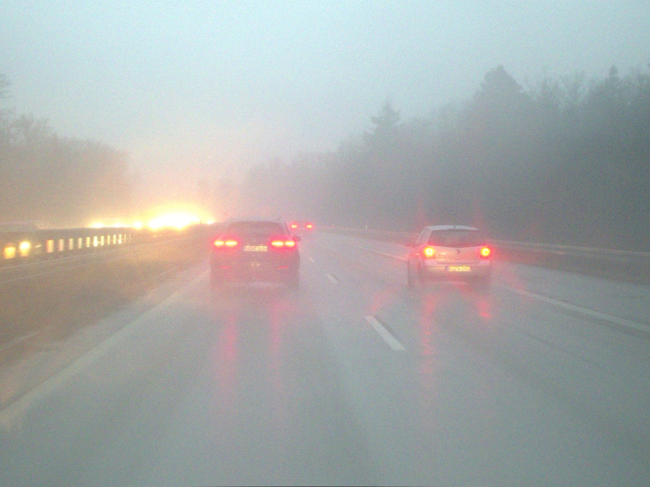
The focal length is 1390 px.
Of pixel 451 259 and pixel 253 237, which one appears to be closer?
pixel 253 237

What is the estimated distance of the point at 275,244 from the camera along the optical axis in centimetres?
2748

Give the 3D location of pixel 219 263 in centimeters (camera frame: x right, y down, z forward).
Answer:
(-208, 40, 2739)

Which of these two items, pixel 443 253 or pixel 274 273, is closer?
pixel 274 273

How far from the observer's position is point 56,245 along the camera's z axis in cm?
2573

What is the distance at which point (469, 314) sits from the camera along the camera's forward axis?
29602 mm

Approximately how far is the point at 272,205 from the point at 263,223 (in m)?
0.43

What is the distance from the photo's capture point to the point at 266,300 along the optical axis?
89.9 feet

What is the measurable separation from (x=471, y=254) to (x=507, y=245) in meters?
0.81

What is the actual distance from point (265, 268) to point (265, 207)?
1212mm

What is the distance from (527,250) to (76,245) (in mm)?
9429

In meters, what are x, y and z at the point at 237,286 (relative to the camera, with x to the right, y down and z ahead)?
(-1.73, 0.85, 27.44)

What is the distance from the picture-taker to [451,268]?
29.7 meters

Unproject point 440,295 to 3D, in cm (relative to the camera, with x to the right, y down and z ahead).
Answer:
(246, 110, 2959)

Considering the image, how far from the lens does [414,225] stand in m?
29.7

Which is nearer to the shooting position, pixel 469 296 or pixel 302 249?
pixel 302 249

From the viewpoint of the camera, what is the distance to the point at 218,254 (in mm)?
27231

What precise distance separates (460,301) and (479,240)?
1356 mm

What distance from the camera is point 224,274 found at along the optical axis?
2743 cm

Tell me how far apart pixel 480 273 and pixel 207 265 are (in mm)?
6002

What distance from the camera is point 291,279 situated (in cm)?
2745
